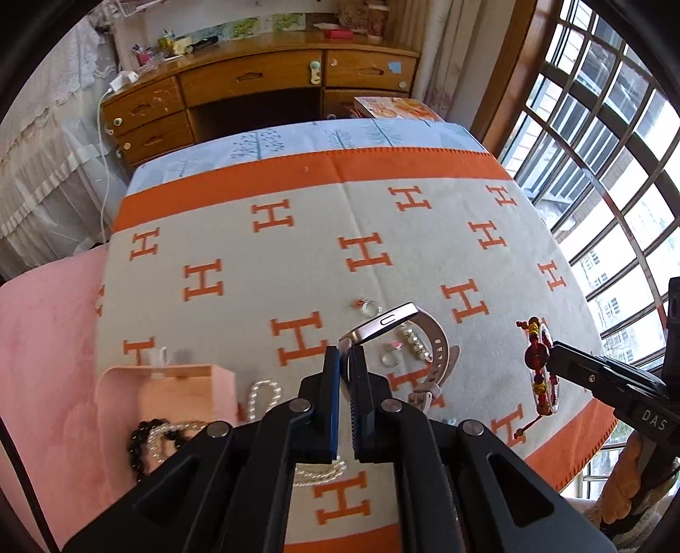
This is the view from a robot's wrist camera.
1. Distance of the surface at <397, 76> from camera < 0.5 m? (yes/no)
no
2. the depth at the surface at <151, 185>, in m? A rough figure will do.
0.31
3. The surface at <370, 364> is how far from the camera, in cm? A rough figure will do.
22
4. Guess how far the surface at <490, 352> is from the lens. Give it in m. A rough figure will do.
0.23
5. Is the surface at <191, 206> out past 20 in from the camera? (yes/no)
no
